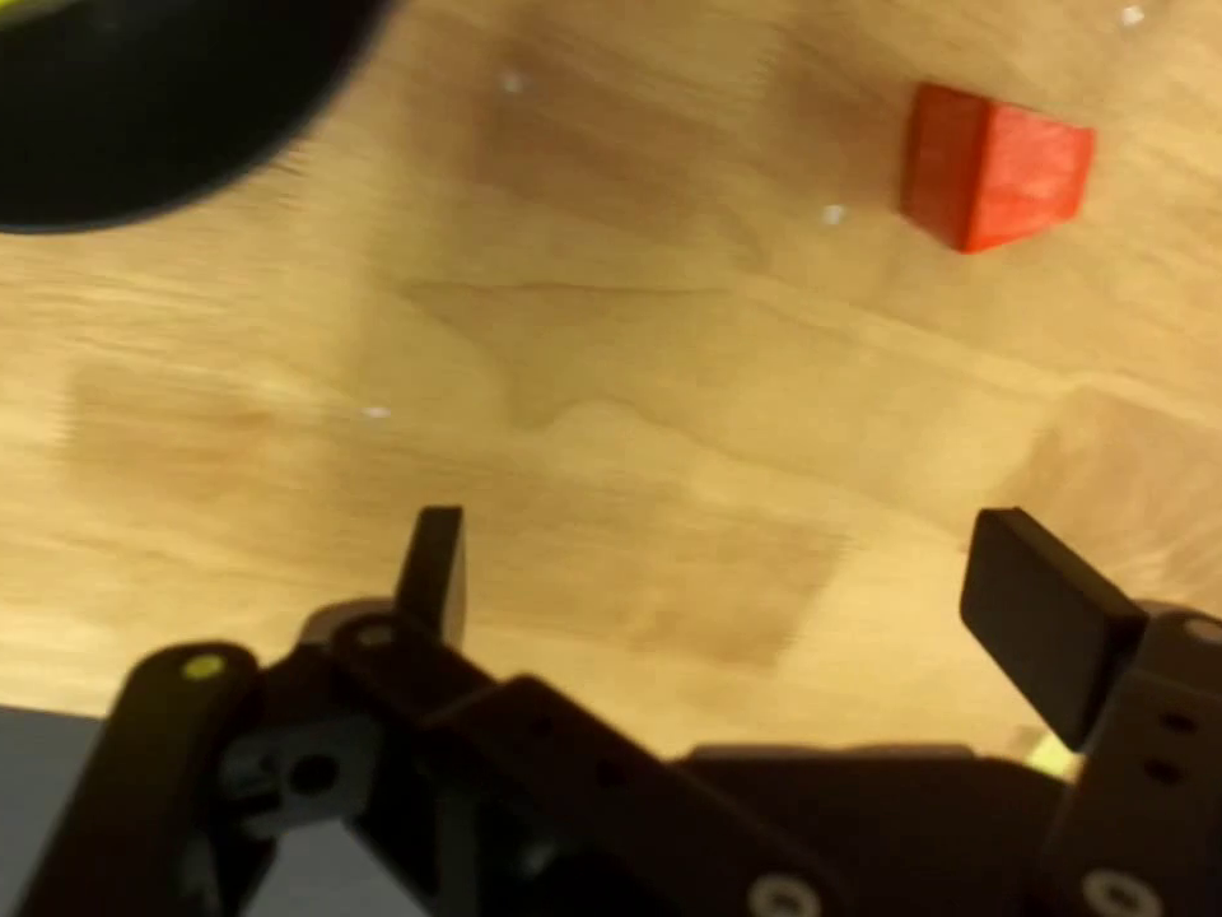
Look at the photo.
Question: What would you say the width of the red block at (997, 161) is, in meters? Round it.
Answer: 0.05

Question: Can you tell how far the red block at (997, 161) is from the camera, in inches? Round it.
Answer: 10

